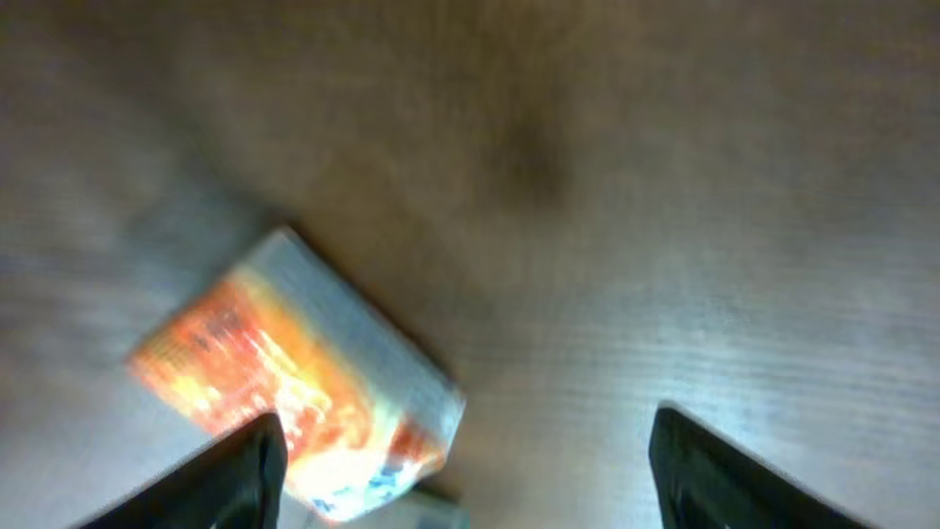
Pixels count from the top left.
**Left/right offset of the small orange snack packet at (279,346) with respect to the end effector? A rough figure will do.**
0.05 metres left.

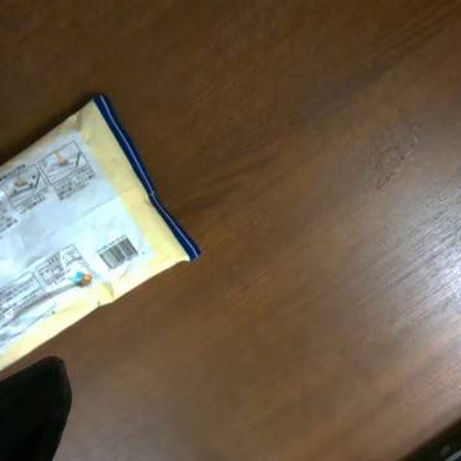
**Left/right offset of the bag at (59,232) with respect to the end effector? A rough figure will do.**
0.15 metres left.

